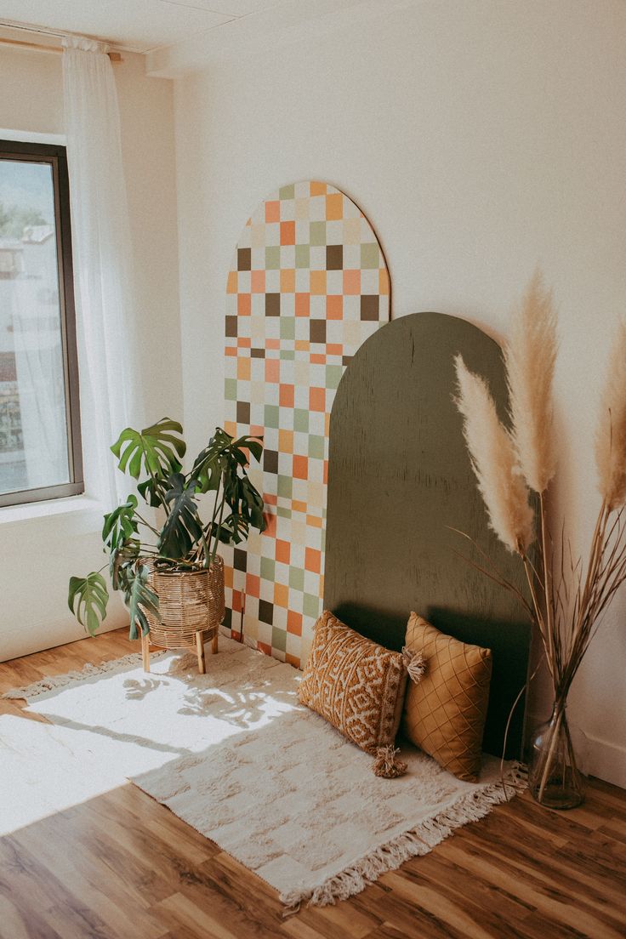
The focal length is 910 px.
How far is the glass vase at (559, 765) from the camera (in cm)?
265.2
